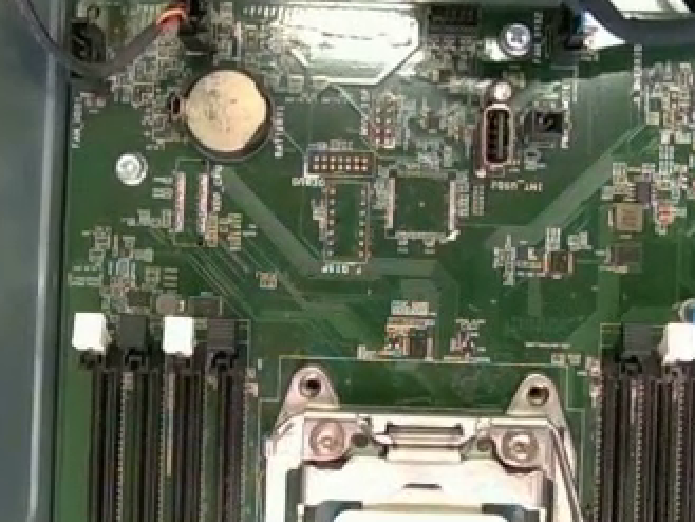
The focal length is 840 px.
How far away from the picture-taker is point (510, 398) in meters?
0.205

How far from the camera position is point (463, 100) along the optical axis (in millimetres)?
209

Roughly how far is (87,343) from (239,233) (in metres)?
0.045

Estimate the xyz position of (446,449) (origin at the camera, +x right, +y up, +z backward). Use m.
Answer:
(0.024, -0.045, -0.199)

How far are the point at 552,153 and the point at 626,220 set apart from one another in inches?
0.97

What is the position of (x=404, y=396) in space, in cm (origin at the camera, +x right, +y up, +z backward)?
(1.4, -3.3, -20.5)

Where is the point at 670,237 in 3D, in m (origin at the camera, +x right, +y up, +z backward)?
(0.080, 0.006, -0.206)

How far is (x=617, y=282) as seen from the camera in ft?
0.674

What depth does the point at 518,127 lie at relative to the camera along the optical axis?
8.17 inches

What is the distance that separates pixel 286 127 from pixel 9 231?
6.9cm

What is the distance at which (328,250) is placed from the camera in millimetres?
208

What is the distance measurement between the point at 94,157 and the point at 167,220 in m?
0.024

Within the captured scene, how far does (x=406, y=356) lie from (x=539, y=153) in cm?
6.0

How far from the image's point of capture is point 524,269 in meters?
0.206

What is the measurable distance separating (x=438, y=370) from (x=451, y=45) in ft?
0.265

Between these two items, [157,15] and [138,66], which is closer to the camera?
[157,15]

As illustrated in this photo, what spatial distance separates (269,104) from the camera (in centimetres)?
20.8

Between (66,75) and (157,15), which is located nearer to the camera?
(157,15)

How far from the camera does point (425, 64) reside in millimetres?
210

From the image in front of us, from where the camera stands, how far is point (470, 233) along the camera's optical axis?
0.680 feet
